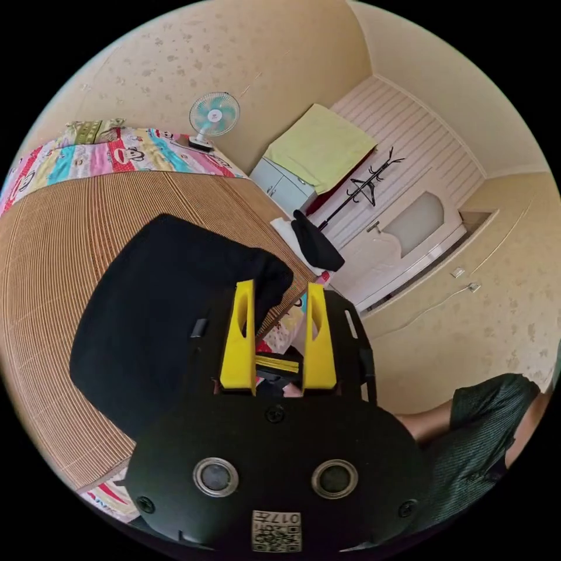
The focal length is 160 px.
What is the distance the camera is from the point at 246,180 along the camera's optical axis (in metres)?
0.99

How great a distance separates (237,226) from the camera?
0.63 m

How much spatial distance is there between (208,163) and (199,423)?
1.22 meters

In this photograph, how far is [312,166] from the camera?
158.9 cm

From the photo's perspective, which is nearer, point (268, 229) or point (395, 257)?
point (268, 229)

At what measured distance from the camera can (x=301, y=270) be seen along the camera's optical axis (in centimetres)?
73.2

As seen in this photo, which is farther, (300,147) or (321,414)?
(300,147)

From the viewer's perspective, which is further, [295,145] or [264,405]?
[295,145]

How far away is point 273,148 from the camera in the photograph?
5.311ft

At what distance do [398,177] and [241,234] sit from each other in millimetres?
2087

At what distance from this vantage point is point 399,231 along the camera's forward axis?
1702 millimetres

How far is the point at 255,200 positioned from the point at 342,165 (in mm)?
1356

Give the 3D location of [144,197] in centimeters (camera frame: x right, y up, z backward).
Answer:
(-47.4, 30.7, -40.3)

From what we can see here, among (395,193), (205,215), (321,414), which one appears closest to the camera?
(321,414)

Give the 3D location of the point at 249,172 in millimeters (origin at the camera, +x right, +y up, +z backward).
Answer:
(-416, 1494, -1849)

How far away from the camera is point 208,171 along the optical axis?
30.27 inches

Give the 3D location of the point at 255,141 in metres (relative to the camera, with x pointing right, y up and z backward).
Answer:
(-0.298, 1.661, -1.459)

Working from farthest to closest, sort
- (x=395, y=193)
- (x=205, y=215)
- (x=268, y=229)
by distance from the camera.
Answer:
1. (x=395, y=193)
2. (x=268, y=229)
3. (x=205, y=215)

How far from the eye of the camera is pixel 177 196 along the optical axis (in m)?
0.51

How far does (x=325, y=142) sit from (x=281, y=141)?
52.5 centimetres

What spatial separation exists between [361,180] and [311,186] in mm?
678

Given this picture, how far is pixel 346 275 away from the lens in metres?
2.24

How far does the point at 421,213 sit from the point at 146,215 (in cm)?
250.3
